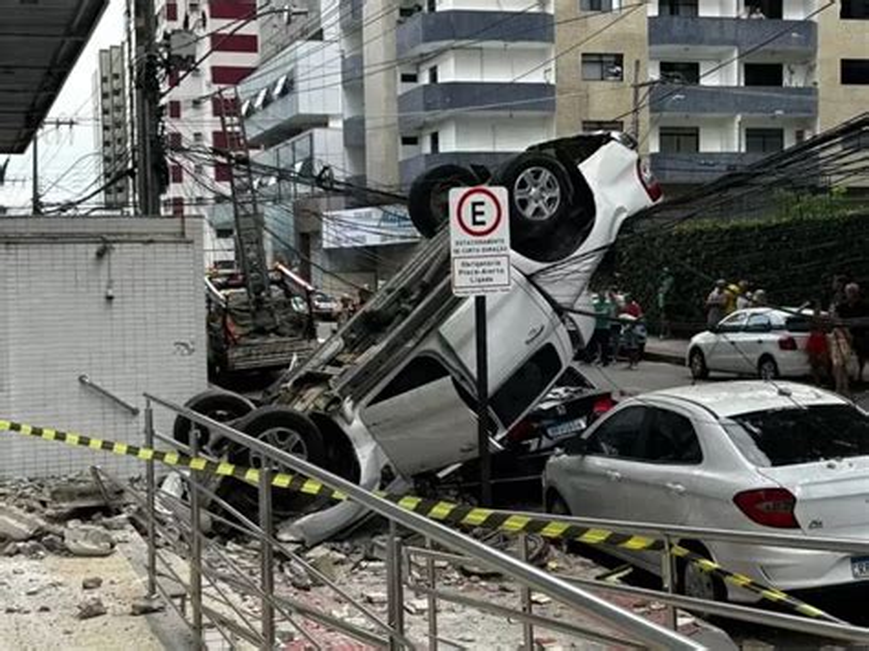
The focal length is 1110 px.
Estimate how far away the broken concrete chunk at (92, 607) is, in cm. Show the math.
Opposite edges: (77, 614), (106, 607)
Real size ≈ 15.4 cm
Apparent size = √((106 - 77)² + (614 - 607)²) = 30 px
Depth = focal length · real size / apparent size = 1110 · 15.4 / 30 = 569.8 cm
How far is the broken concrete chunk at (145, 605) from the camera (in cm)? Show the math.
Opposite edges: (130, 610), (163, 603)
Real size ≈ 17.3 cm
Apparent size = √((163 - 130)² + (610 - 603)²) = 34 px
Depth = focal length · real size / apparent size = 1110 · 17.3 / 34 = 564.8 cm
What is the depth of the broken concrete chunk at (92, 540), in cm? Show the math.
Opposite edges: (63, 540), (114, 540)
Real size ≈ 33.9 cm
Apparent size = 114 - 63 = 51 px
Depth = focal length · real size / apparent size = 1110 · 33.9 / 51 = 737.8 cm
